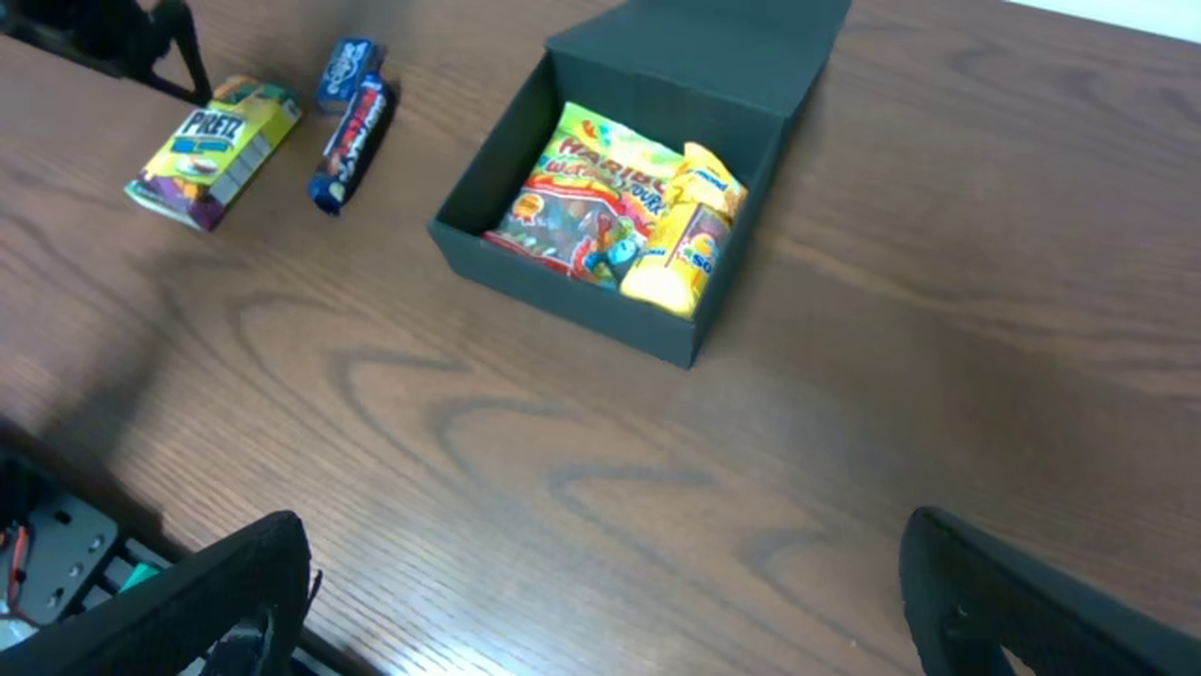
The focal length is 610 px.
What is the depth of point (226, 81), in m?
0.568
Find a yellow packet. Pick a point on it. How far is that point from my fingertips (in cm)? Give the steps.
Where the fingertips would meet: at (593, 558), depth ≈ 9.5 cm
Yellow packet: at (665, 280), depth ≈ 40.9 cm
Forward = object depth - fingertip depth = 40.9 - 9.5 = 31.4 cm
Right of the fingertips ≈ 4.7 cm
Down from the fingertips ≈ -7.1 cm
Distance = √(forward² + right² + down²) = √(31.4² + 4.7² + (-7.1)²) = 32.5 cm
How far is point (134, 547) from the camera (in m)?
0.406
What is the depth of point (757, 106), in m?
0.437
